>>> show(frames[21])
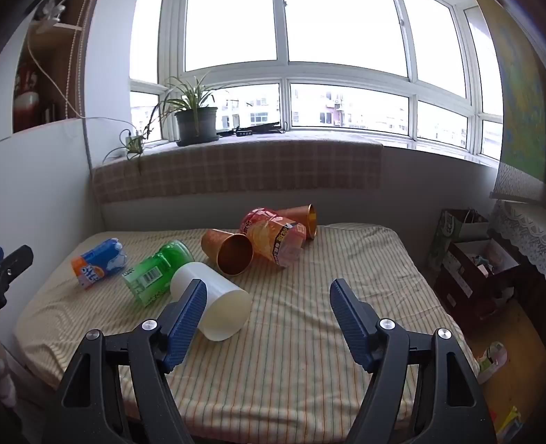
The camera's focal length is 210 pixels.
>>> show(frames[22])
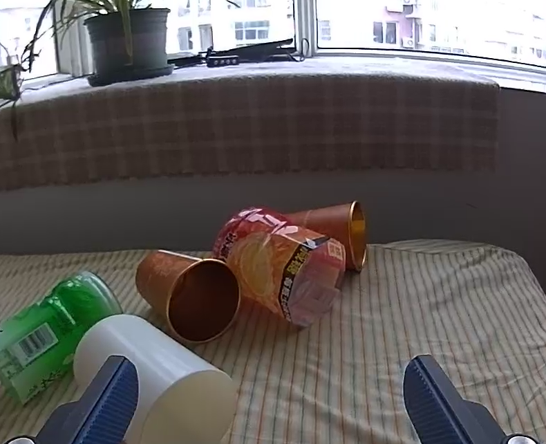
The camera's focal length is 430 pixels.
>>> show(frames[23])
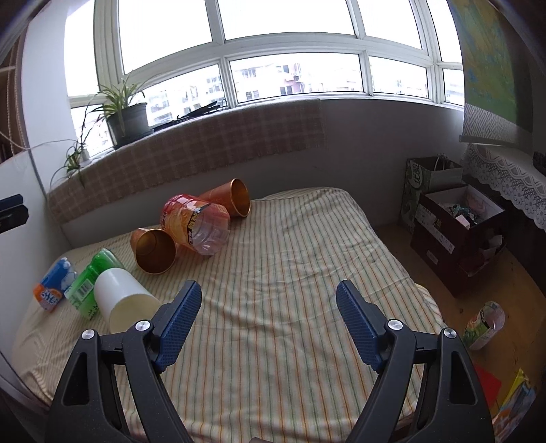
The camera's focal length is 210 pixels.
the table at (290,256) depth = 28 cm
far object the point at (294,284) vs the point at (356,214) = the point at (356,214)
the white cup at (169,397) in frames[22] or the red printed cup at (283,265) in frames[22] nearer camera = the white cup
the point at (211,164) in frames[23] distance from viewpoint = 48 cm
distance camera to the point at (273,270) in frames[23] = 26 cm
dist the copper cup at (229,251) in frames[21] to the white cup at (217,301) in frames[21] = 17 cm
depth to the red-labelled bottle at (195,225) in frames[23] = 27 cm
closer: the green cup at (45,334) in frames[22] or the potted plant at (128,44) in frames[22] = the green cup
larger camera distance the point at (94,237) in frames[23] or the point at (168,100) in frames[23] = the point at (168,100) in frames[23]
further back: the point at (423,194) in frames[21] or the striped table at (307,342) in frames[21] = the point at (423,194) in frames[21]
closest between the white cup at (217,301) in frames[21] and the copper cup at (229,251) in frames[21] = the white cup
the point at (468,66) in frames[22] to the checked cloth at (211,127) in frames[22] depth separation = 63 cm
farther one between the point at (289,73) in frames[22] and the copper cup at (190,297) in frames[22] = the point at (289,73) in frames[22]
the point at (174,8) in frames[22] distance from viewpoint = 118 cm
